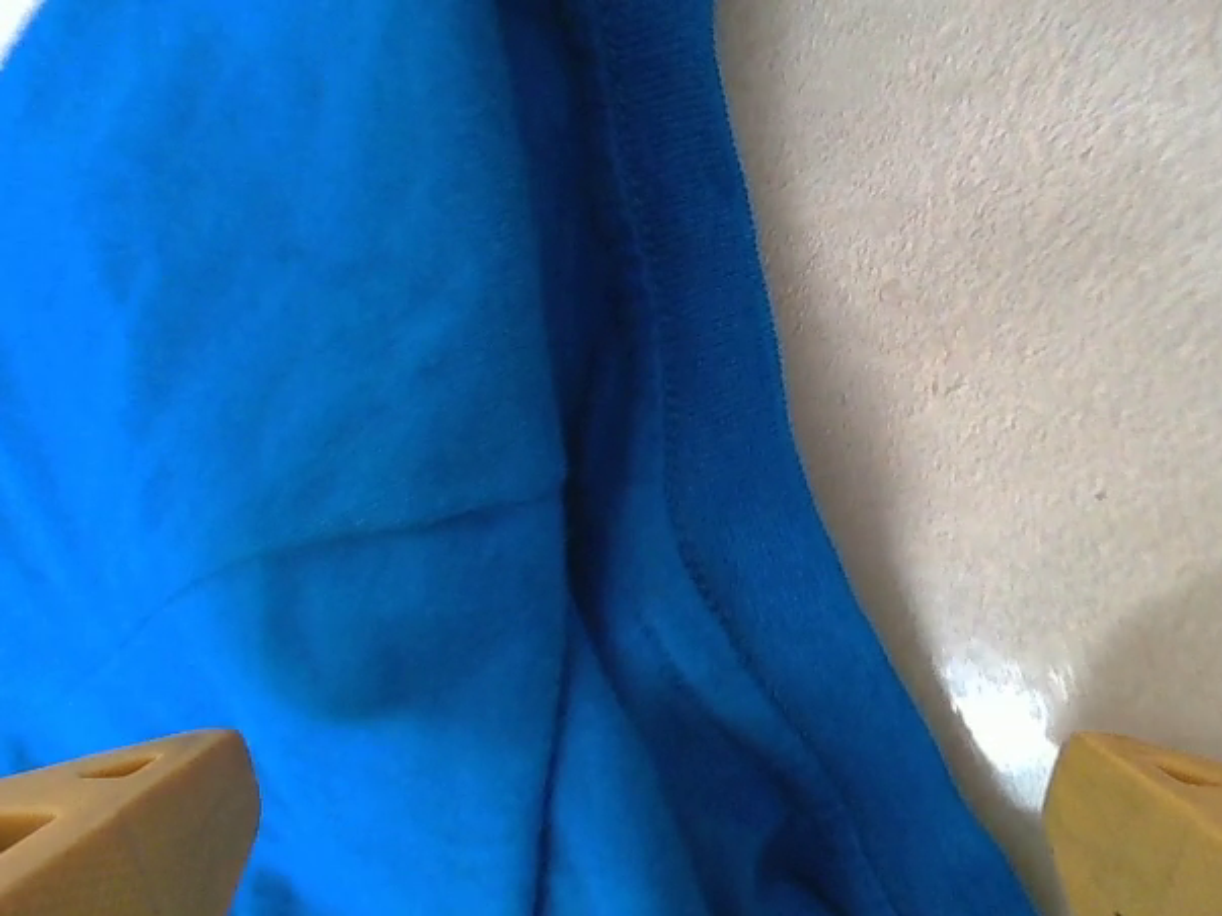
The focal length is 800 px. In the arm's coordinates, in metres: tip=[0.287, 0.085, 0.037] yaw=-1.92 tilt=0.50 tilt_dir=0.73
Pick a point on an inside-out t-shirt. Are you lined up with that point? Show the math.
Inside-out t-shirt: pixel (345, 406)
Where the gripper would land: (700, 708)
Error right in the picture: about -0.039 m
Error up in the picture: about 0.041 m
Picture right, in the arm's axes = (cos(yaw), sin(yaw)) = (cos(-1.92), sin(-1.92)) = (-0.342, -0.940)
Picture up, in the arm's axes = (-sin(yaw), cos(yaw)) = (0.940, -0.342)
Move = error right * picture right + error up * picture up = -0.039 * (-0.342, -0.940) + 0.041 * (0.940, -0.342) = (0.052, 0.023) m
New position = tip + move = (0.287, 0.085) + (0.052, 0.023) = (0.339, 0.108) m
Length of the move = sqrt(0.052^2 + 0.023^2) = 0.057 m
Lined up (within 0.02 m)? 0.057 >= 0.02, so no
